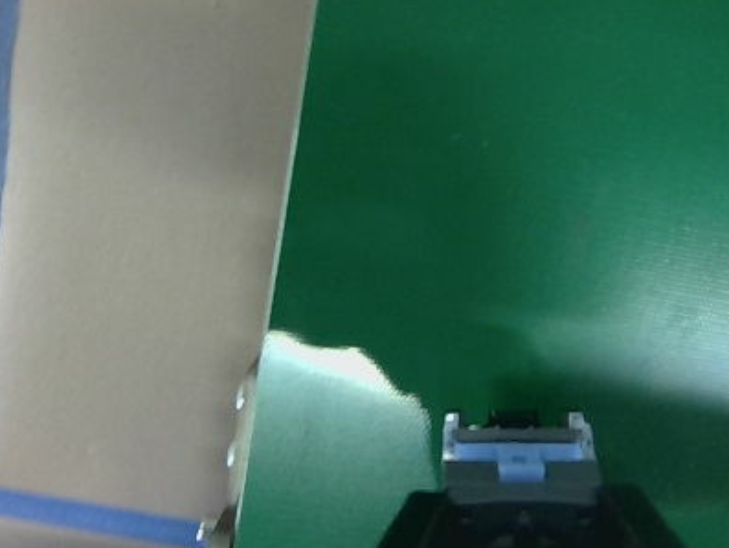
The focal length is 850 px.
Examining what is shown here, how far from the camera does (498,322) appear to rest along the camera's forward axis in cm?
19.0

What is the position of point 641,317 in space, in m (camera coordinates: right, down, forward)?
(0.062, 0.010, 0.186)

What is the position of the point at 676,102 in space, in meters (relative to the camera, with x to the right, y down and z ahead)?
(0.067, -0.037, 0.176)

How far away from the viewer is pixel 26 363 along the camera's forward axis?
0.928ft

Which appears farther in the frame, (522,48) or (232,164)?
(232,164)

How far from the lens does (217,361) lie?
10.89 inches

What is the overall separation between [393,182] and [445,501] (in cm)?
7.3

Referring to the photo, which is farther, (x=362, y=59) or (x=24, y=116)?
(x=24, y=116)

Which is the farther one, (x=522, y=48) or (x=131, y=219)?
(x=131, y=219)

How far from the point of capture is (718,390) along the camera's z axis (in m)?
0.188

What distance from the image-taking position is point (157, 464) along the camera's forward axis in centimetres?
28.6

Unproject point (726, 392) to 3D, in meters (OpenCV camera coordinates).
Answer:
(0.082, 0.027, 0.188)

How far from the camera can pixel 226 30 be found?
253 mm

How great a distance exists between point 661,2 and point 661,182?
38mm

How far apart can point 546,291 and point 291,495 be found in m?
0.076

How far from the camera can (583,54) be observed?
0.577 ft

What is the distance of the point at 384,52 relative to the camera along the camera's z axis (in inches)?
7.09

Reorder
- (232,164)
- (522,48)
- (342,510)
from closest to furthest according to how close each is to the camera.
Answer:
(522,48)
(342,510)
(232,164)

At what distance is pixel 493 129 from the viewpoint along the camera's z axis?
0.181m

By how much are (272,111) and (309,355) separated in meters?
0.092

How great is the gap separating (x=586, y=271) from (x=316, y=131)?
67 millimetres

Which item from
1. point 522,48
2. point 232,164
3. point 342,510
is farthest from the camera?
point 232,164

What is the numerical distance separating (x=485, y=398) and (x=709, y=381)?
0.051m
